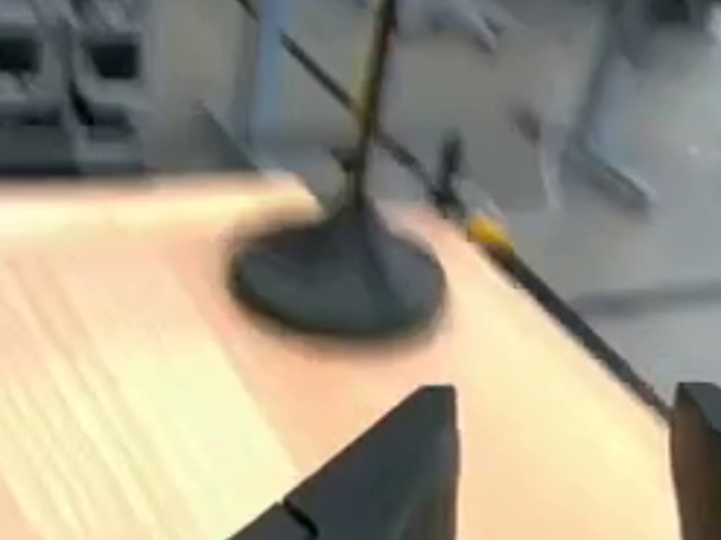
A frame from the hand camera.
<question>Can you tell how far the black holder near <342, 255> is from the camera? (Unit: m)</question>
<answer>About 0.285 m from the camera.</answer>
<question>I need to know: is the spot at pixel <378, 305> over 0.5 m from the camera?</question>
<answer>no</answer>
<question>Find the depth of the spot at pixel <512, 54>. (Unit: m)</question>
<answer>About 3.935 m from the camera.</answer>
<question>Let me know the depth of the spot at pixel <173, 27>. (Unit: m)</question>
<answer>It's roughly 3.305 m from the lens.</answer>
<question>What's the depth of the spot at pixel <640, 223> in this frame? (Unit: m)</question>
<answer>I'd say 2.761 m.</answer>
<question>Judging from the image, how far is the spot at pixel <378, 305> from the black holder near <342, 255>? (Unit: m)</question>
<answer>0.019 m or so.</answer>
